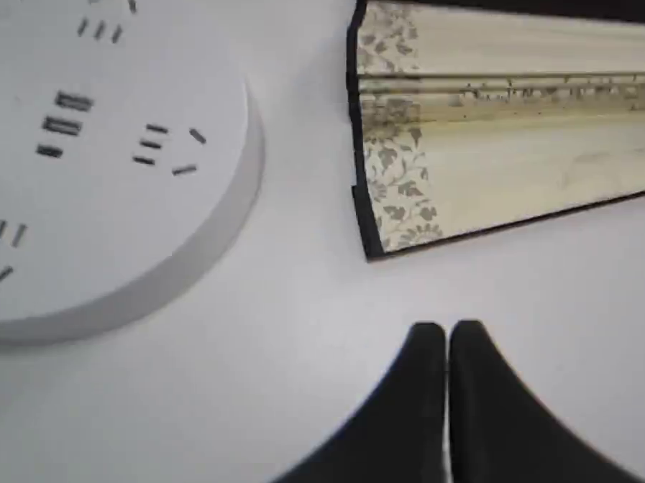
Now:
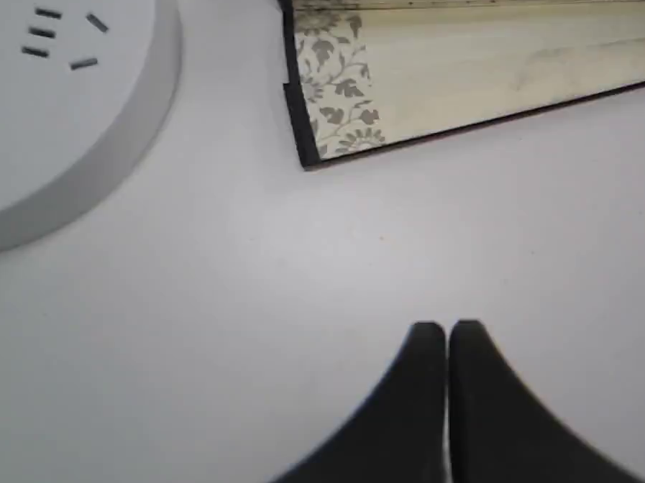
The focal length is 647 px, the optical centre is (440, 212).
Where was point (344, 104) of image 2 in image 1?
[406, 203]
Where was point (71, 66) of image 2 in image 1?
[173, 172]
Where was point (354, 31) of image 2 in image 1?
[415, 140]
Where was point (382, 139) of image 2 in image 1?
[439, 234]
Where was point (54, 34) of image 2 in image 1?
[160, 146]
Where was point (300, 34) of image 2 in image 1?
[367, 143]
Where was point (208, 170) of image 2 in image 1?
[282, 264]
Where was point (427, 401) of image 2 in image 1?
on the gripper
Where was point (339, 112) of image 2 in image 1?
[400, 210]
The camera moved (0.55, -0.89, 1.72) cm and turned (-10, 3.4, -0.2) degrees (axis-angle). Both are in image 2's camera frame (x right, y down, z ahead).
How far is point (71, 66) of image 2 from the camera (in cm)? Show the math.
Match in image 1: (173, 172)
Lens distortion: small
Corrected for the turn = (173, 172) rotated by (10, -3.4, 0.2) degrees = (119, 52)
Disparity in x = 119 - 71 = 48 px
Pixels from centre = 119 - 440 = -321 px
Depth = (focal length * move right - pixels from centre * move ahead) / disparity = (647 * 0.55 - (-321) * 1.72) / 48 = (355.85 - (-552.12)) / 48 = 907.97 / 48 = 18.9 cm
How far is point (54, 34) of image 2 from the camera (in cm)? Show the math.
Match in image 1: (160, 146)
Lens distortion: small
Corrected for the turn = (160, 146) rotated by (10, -3.4, 0.2) degrees = (103, 24)
Disparity in x = 103 - 54 = 49 px
Pixels from centre = 103 - 440 = -337 px
Depth = (focal length * move right - pixels from centre * move ahead) / disparity = (647 * 0.55 - (-337) * 1.72) / 49 = (355.85 - (-579.64)) / 49 = 935.49 / 49 = 19.1 cm
